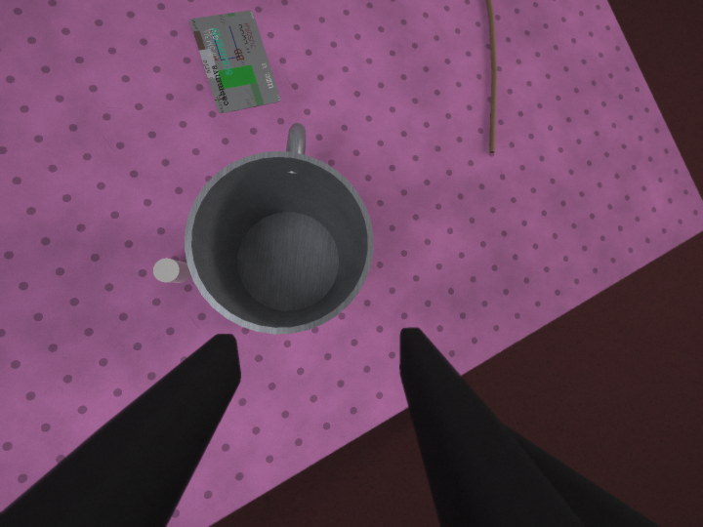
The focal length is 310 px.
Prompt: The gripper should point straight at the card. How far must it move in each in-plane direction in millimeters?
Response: 87 millimetres to the left, 152 millimetres up

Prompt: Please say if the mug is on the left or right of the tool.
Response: left

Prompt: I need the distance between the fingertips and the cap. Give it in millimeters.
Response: 177 millimetres

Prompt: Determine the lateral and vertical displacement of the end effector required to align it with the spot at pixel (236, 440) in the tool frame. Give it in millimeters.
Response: 79 millimetres to the left, 147 millimetres down

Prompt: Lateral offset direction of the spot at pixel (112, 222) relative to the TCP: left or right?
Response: left

